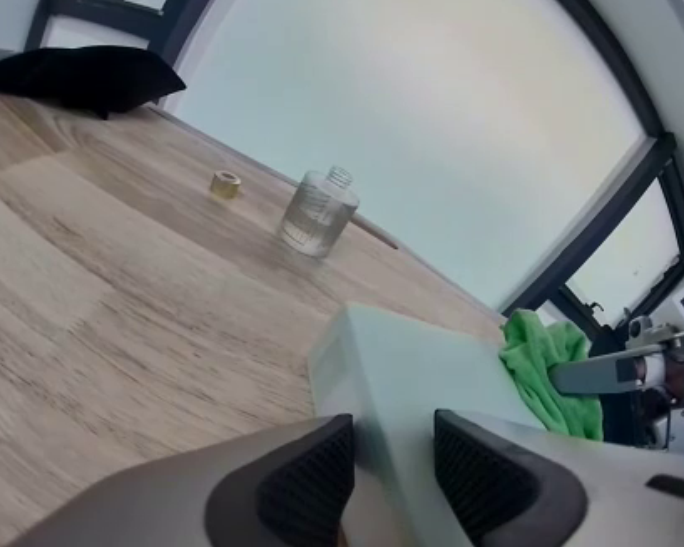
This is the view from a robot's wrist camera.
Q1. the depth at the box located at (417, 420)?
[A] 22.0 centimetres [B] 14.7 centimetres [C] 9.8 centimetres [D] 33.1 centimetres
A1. [C]

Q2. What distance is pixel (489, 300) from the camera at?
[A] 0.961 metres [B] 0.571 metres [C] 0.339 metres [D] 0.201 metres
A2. [A]

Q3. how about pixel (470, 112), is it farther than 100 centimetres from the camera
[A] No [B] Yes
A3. [A]

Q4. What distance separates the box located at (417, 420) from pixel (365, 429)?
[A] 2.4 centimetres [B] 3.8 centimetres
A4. [A]

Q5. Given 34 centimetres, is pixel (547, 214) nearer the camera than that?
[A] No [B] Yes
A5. [A]

